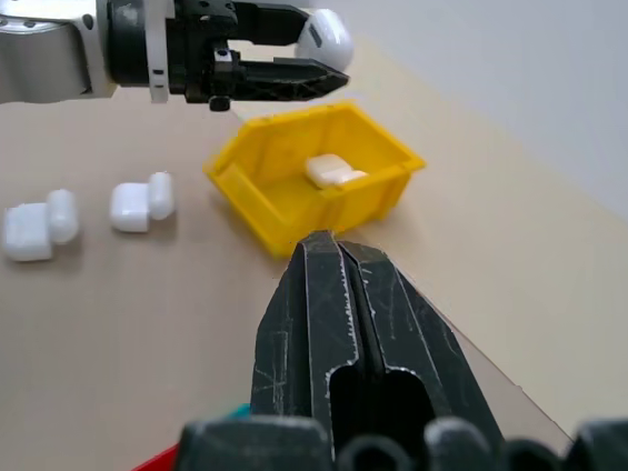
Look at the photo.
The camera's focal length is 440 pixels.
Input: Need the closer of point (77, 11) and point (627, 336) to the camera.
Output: point (77, 11)
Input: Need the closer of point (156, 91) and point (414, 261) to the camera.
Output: point (156, 91)
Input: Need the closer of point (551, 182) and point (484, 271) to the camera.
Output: point (484, 271)
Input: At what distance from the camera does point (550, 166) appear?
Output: 636 mm
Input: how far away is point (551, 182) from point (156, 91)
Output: 550 mm
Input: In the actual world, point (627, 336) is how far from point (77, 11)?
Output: 520 mm
